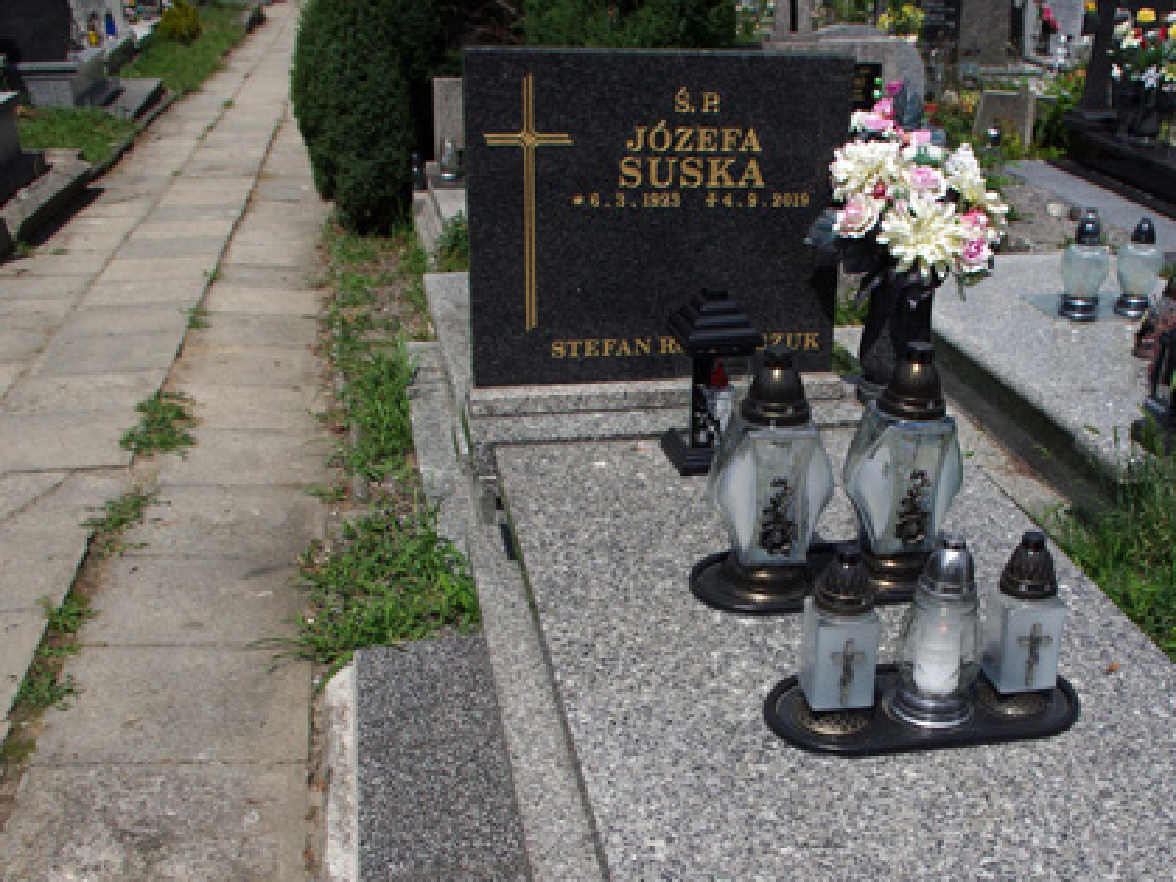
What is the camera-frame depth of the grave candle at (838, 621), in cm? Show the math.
Edge pixels: (848, 549), (832, 713)
Real span parallel to the image plane ≈ 21.6 cm
Span in the image = sqrt((848 - 832)^2 + (713 - 549)^2) = 165 px
Focal length ≈ 1340 px
Depth = focal length * real span / span in the image = 1340 * 21.6 / 165 = 175.4 cm
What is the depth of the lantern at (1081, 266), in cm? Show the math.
Edge pixels: (1088, 210), (1083, 322)
Real span parallel to the image plane ≈ 36.0 cm
Span in the image = sqrt((1088 - 1083)^2 + (322 - 210)^2) = 112 px
Depth = focal length * real span / span in the image = 1340 * 36.0 / 112 = 430.7 cm
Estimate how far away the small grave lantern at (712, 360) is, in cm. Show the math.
Edge pixels: (732, 299), (665, 454)
Real span parallel to the image plane ≈ 30.5 cm
Span in the image = sqrt((732 - 665)^2 + (454 - 299)^2) = 169 px
Depth = focal length * real span / span in the image = 1340 * 30.5 / 169 = 241.8 cm
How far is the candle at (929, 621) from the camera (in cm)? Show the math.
Edge pixels: (958, 537), (926, 729)
Real span parallel to the image plane ≈ 26.1 cm
Span in the image = sqrt((958 - 926)^2 + (729 - 537)^2) = 195 px
Depth = focal length * real span / span in the image = 1340 * 26.1 / 195 = 179.4 cm
